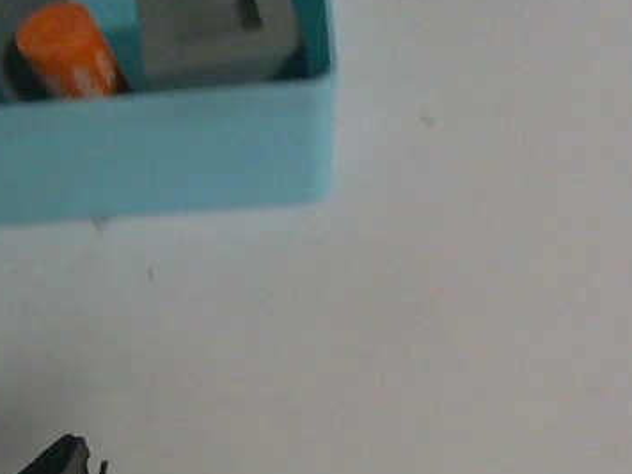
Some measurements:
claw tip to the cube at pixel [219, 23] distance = 13.7 inches
